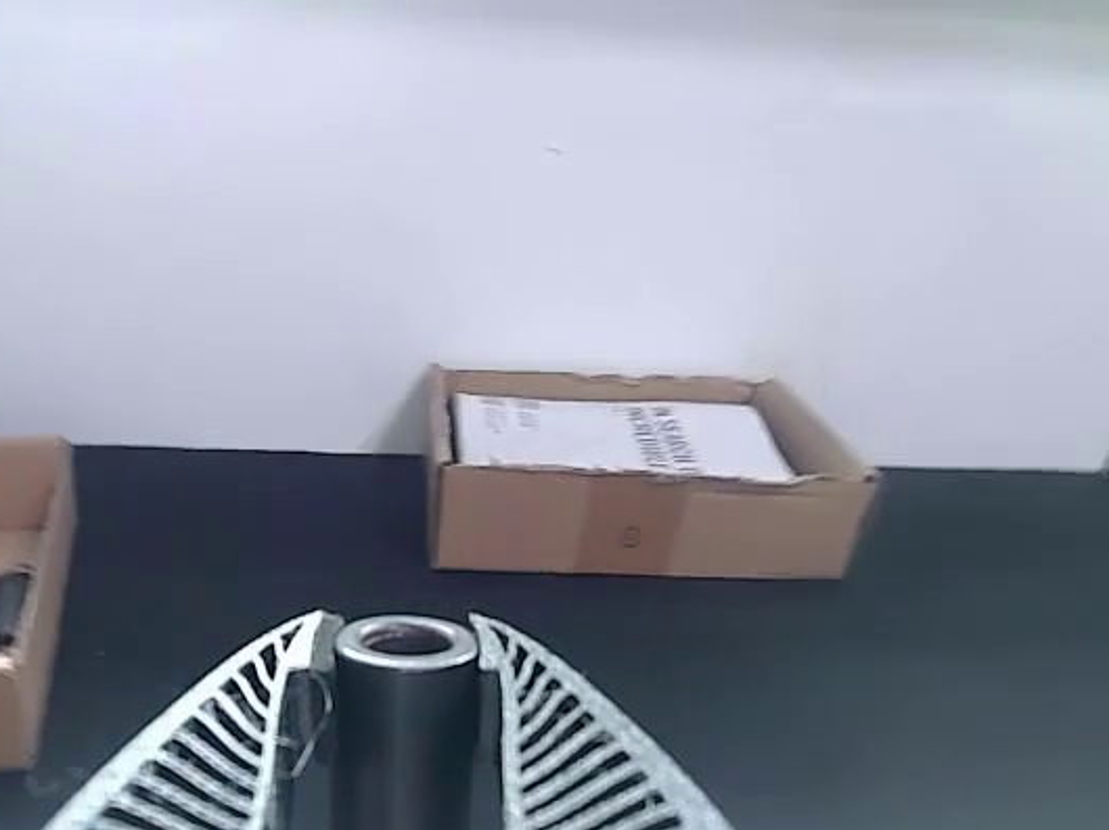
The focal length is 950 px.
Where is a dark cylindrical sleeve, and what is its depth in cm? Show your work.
Position in the image: (404, 772)
Opposite edges: (332, 770), (472, 774)
Size in the image = √((472 − 332)² + (774 − 770)²) = 140 px
Actual size ≈ 1.9 cm
Depth = focal length × actual size ÷ size in the image = 950 × 1.9 ÷ 140 = 12.9 cm
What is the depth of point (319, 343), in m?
0.479
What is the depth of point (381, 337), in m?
0.479
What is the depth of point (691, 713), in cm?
34.4
